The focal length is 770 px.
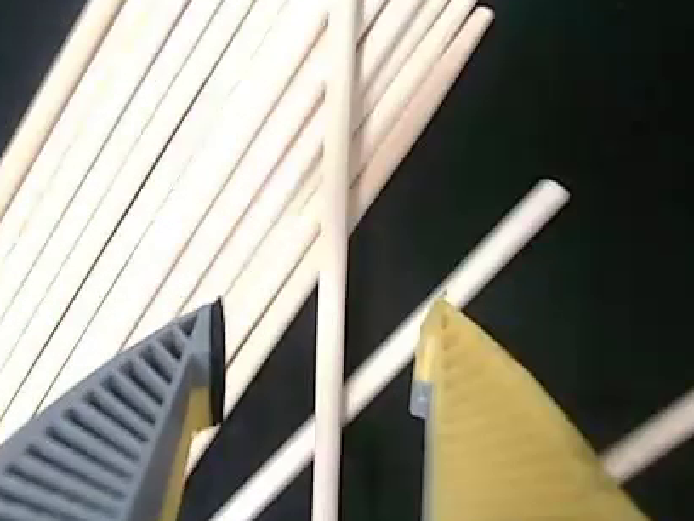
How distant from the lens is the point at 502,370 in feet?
0.393

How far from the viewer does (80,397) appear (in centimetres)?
10.6

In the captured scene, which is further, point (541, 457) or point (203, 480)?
point (203, 480)

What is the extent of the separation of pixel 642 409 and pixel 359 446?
6.1cm

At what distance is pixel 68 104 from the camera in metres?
0.161

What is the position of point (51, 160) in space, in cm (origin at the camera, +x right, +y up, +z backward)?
(-6.5, 2.2, -16.3)

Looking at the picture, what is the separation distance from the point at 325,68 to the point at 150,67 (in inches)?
1.49

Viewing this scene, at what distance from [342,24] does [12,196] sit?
0.082m

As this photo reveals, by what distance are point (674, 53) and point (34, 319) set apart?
14.7 centimetres

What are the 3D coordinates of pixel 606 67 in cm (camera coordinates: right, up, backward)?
(5.3, 4.0, -16.4)

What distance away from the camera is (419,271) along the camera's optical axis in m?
0.171

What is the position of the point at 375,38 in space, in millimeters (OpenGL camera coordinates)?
(6, 46, -161)

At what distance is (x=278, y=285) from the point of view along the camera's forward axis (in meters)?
0.168

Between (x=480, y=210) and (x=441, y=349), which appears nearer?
(x=441, y=349)

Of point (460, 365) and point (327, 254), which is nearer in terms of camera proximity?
point (460, 365)

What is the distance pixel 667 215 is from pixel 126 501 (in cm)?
12.8

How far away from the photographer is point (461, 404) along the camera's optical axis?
0.111 meters

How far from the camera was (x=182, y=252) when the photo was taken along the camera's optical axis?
6.55 inches

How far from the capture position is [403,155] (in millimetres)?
167

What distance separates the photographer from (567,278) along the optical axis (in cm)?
17.1

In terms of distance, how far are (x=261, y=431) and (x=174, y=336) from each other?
0.062 m
